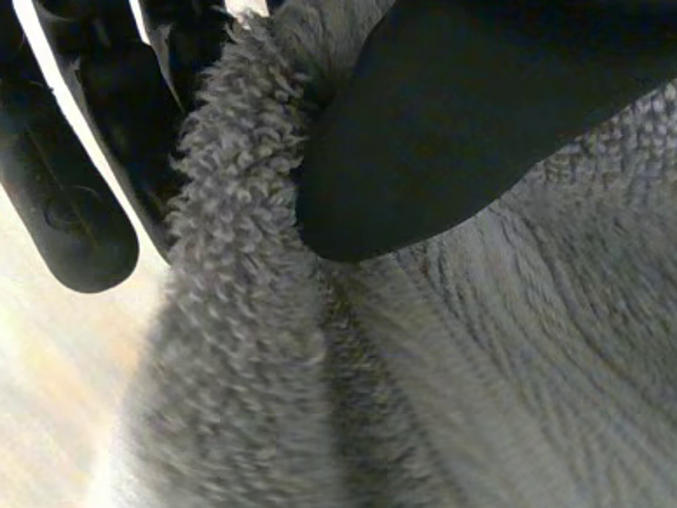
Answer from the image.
- estimated 3D distance, the spot at column 6, row 215 to the spot at column 44, row 339 (mm): 98
- camera-to-spot at column 30, row 334 distance (mm): 488
- depth of the spot at column 44, row 479 (mm): 472
